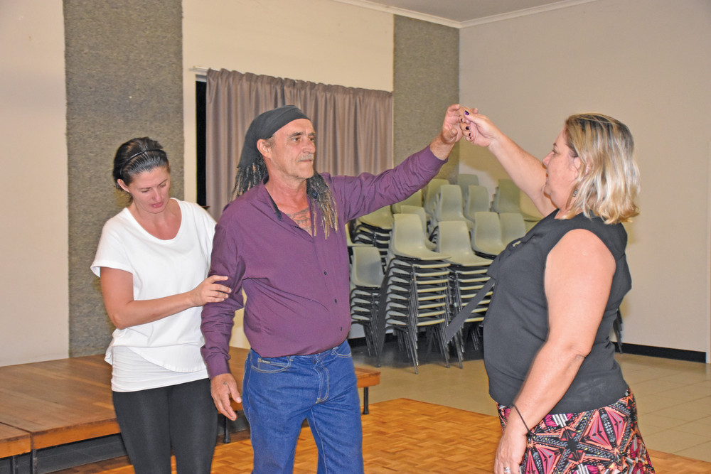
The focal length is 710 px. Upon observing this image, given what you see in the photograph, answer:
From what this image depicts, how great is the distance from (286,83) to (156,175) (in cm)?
504

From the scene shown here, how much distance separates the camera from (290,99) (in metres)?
7.22

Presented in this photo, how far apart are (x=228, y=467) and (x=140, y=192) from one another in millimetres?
2098

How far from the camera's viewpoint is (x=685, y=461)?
4008 mm

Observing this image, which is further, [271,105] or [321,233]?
[271,105]

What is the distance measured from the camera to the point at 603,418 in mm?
1684

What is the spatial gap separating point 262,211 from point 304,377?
545 millimetres

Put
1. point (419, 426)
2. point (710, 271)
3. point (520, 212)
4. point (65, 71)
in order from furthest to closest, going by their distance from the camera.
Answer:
point (520, 212) → point (710, 271) → point (65, 71) → point (419, 426)

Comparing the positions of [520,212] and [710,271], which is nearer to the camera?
[710,271]

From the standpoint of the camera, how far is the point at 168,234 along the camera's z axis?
2.38 m

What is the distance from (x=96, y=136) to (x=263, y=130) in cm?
400

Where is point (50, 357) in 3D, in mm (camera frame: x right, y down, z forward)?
(-2455, 972, 5676)

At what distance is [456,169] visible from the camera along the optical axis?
30.4ft

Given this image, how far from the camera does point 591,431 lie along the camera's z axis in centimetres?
167

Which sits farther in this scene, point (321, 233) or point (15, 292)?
point (15, 292)

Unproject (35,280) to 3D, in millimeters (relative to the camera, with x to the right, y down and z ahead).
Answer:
(-2519, 342, 5562)

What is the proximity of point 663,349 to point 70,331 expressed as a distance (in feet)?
18.9

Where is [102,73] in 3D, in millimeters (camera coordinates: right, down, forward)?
(-2118, -1370, 5914)

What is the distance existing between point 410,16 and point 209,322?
705 centimetres

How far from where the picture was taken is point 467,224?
802 cm

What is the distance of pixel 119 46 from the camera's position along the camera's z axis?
19.7 ft

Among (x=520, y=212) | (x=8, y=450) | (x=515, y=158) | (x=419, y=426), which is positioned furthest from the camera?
(x=520, y=212)

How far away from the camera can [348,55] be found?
7.91 metres
